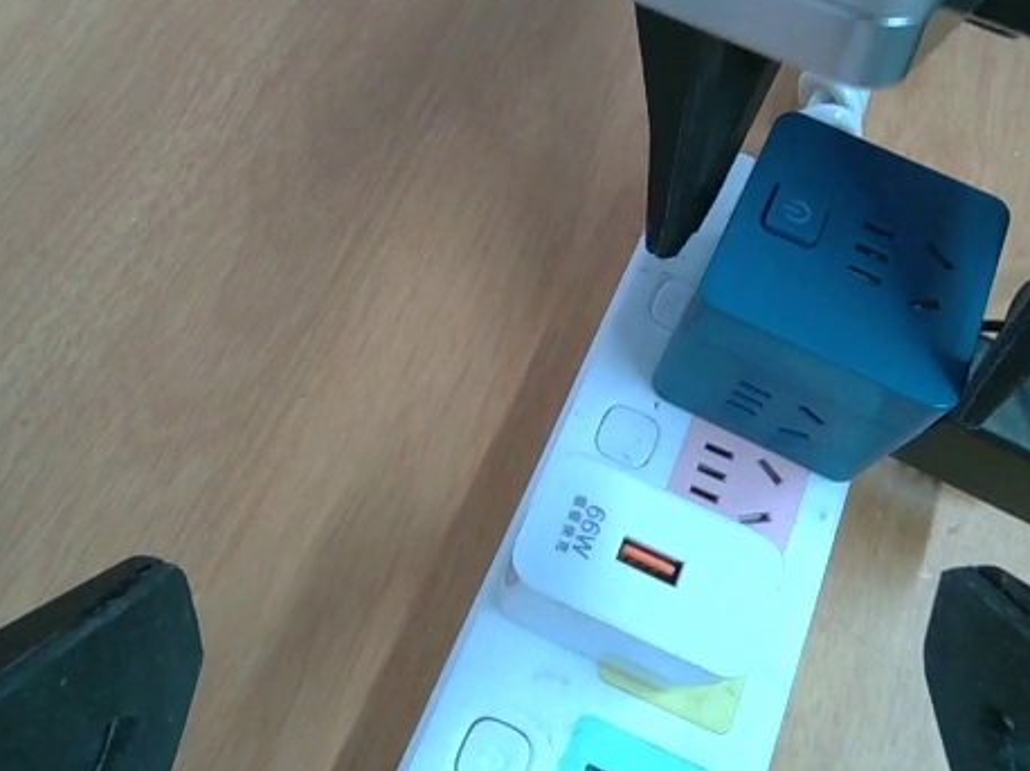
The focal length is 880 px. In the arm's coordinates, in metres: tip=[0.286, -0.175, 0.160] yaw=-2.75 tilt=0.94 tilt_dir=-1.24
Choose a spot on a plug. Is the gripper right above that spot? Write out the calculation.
Plug: at (626, 576)
Where the gripper would land: (523, 690)
Error right in the image ≈ 0.017 m
Error up in the image ≈ 0.017 m
Image right, in the arm's axes = (cos(yaw), sin(yaw)) = (cos(-2.75), sin(-2.75)) = (-0.924, -0.382)
Image up, in the arm's axes = (-sin(yaw), cos(yaw)) = (0.382, -0.924)
Move = error right × image right + error up × image up = 0.017 × (-0.924, -0.382) + 0.017 × (0.382, -0.924) = (-0.009, -0.022) m
Goal = tip + move = (0.286, -0.175) + (-0.009, -0.022) = (0.277, -0.197) m
Distance to move = √((-0.009)² + (-0.022)²) = 0.024 m
Lined up (within 0.02 m)? 0.024 ≥ 0.02, so no
